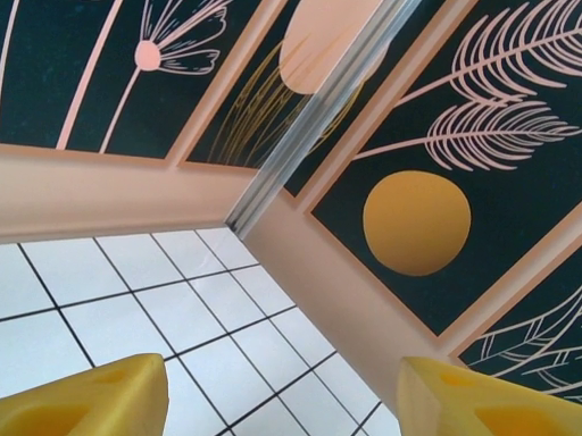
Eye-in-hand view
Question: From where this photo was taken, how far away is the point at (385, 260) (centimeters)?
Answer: Approx. 78.8 centimeters.

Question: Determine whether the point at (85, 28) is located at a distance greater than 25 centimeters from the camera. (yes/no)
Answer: Yes.

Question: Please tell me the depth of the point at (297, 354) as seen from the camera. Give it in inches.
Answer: Approx. 26.1 inches.

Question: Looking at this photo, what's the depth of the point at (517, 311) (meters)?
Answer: Approx. 0.694 meters.

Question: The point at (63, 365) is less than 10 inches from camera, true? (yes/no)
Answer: No.

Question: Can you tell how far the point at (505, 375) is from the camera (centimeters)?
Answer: Approx. 70.5 centimeters.

